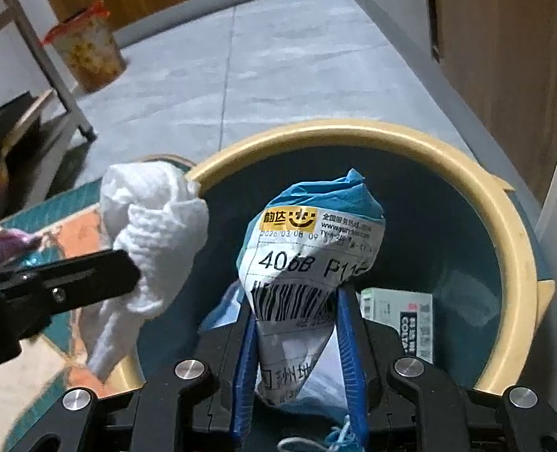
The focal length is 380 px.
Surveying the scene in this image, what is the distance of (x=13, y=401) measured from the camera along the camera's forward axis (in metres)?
0.235

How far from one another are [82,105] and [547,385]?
1.455m

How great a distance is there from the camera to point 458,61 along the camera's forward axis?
1.552 feet

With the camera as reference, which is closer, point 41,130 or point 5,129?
point 5,129

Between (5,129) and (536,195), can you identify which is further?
(5,129)

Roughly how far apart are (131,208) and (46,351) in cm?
20.4

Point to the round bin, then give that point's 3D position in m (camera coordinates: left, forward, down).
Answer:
(515, 240), at (-0.124, 0.171, 0.009)

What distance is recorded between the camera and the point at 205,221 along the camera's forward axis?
6.17 inches

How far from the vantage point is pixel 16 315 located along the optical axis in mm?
89

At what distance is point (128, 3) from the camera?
1.338 m

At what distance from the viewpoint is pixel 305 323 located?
112 millimetres

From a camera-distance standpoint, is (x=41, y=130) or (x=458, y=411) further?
(x=41, y=130)

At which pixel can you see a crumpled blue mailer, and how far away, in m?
(316, 266), 0.111 m

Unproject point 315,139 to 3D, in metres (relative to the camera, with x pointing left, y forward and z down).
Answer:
(-0.027, 0.280, -0.066)

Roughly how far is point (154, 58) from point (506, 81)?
1.257 metres

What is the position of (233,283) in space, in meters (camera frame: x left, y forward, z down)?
(0.039, 0.325, 0.050)

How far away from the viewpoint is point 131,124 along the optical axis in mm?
963

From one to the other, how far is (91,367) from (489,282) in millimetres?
215

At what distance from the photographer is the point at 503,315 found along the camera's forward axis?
16.0 centimetres
